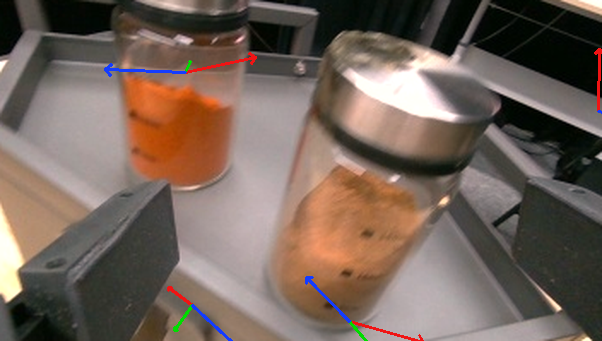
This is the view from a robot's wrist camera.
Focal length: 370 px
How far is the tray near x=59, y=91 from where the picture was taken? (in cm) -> 24.9 centimetres
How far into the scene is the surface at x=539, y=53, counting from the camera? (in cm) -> 210.5 centimetres
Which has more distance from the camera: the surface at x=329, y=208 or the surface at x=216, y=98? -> The surface at x=216, y=98
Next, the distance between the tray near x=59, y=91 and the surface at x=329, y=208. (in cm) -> 21.4 centimetres
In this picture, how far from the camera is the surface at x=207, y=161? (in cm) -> 21.0 centimetres
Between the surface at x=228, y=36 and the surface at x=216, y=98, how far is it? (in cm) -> 3.2 centimetres
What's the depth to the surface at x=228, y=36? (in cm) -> 17.0 centimetres
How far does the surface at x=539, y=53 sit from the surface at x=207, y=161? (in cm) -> 247.3 centimetres
